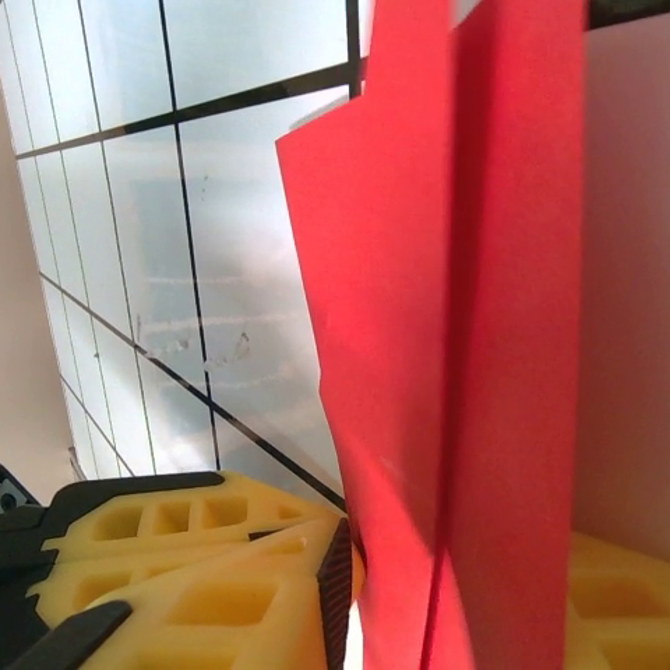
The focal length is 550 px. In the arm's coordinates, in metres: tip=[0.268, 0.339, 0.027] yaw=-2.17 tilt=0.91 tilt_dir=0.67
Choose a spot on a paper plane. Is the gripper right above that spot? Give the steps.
Paper plane: pixel (448, 348)
Going straight down, the gripper lands at: (417, 544)
Error right in the picture ≈ 0.011 m
Error up in the picture ≈ 0.037 m
Picture right, in the arm's axes = (cos(yaw), sin(yaw)) = (cos(-2.17), sin(-2.17)) = (-0.564, -0.826)
Picture up, in the arm's axes = (-sin(yaw), cos(yaw)) = (0.826, -0.564)
Move = error right × picture right + error up × picture up = 0.011 × (-0.564, -0.826) + 0.037 × (0.826, -0.564) = (0.024, -0.030) m
New position = tip + move = (0.268, 0.339) + (0.024, -0.030) = (0.292, 0.309) m
Distance to move = √(0.024² + (-0.030)²) = 0.038 m
Lined up (within 0.02 m)? 0.038 ≥ 0.02, so no
